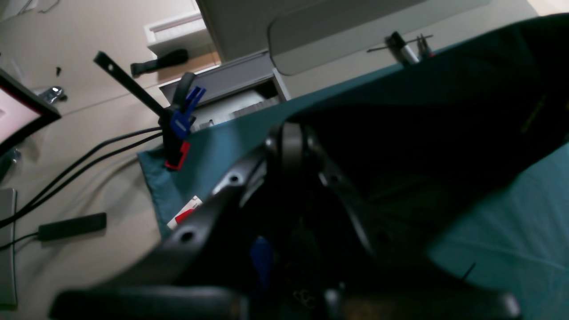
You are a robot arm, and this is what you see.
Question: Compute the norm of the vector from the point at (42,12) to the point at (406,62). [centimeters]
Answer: 88.4cm

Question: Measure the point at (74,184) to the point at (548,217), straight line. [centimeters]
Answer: 88.0cm

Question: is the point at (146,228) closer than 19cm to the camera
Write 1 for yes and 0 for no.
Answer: 0

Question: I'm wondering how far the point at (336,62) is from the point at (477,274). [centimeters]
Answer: 47.5cm

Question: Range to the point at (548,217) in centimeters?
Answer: 42.3cm

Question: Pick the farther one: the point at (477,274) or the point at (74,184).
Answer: the point at (74,184)

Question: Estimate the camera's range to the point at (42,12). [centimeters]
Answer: 58.4cm

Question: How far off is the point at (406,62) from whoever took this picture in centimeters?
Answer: 52.2cm

